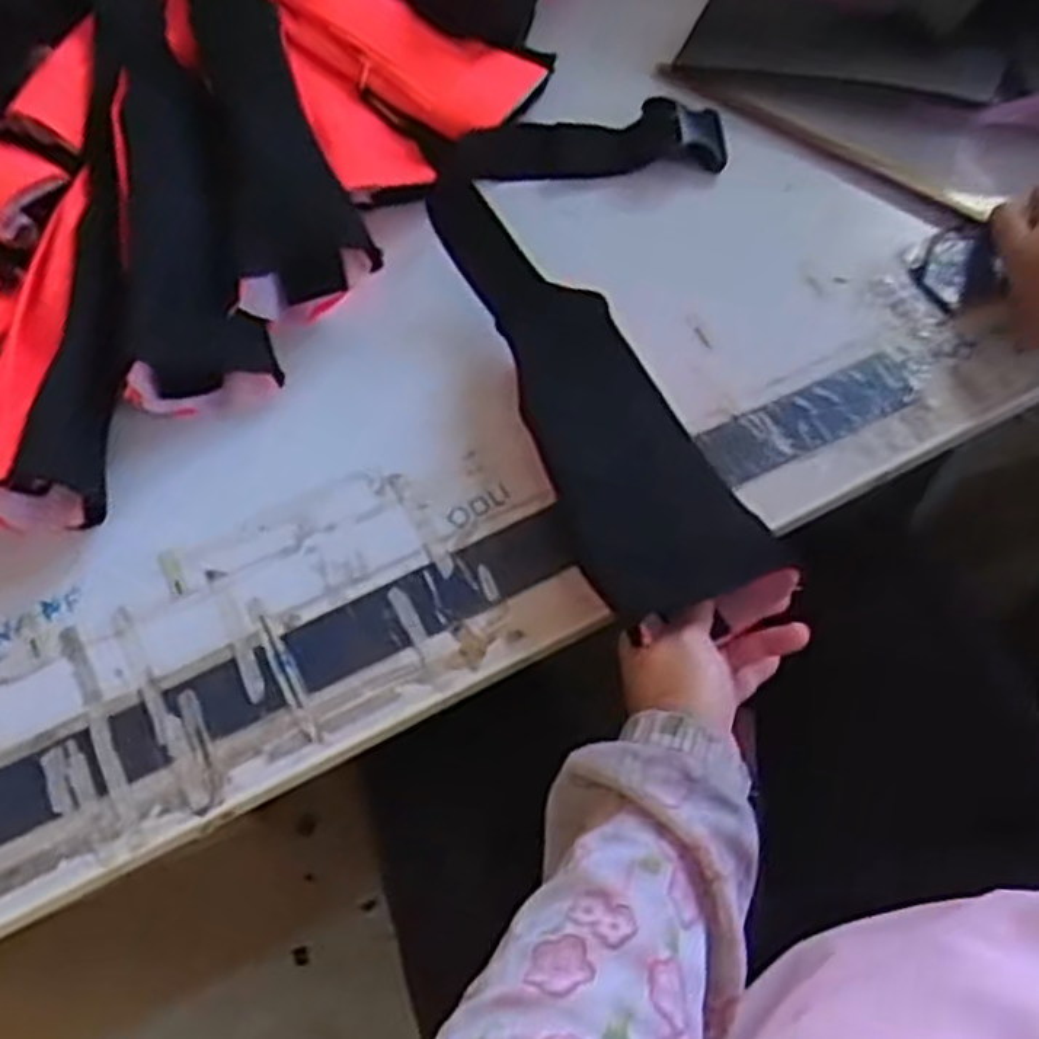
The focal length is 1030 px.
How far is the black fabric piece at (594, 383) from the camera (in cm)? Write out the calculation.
Opposite edges: (425, 198), (714, 599)
Real size: about 28.6 cm
Apparent size = sqrt((714 - 425)^2 + (599 - 198)^2) = 494 px
Distance = focal length * real size / apparent size = 1030 * 28.6 / 494 = 59.6 cm
